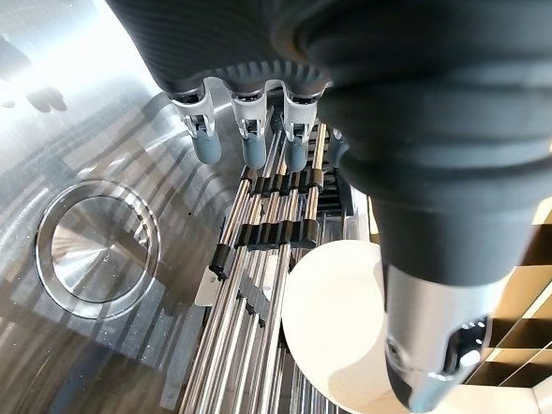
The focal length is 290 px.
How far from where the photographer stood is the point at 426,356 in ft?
0.234

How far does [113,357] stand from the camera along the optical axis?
11.60 inches

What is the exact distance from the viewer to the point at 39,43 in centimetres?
28.1

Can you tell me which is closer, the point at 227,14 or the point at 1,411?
the point at 227,14

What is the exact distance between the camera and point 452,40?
0.144 feet

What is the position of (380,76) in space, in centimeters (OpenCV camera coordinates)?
(1.8, -2.2, 5.2)

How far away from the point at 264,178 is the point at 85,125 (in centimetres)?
19.7

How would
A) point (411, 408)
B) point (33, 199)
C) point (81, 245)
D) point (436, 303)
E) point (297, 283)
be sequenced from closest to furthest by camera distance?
point (436, 303) → point (411, 408) → point (33, 199) → point (81, 245) → point (297, 283)

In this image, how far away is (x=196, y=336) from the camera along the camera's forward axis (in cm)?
41.4

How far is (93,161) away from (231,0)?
0.303 metres

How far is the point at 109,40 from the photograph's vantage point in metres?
0.350

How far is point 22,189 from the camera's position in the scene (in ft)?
0.812

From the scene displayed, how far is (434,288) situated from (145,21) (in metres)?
0.096

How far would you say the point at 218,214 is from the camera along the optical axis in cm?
51.5

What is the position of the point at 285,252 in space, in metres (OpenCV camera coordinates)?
(0.007, 0.034, 0.214)

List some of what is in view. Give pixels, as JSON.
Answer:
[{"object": "drain", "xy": [96, 254]}]

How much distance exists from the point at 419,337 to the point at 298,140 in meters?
0.135

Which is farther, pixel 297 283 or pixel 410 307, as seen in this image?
pixel 297 283
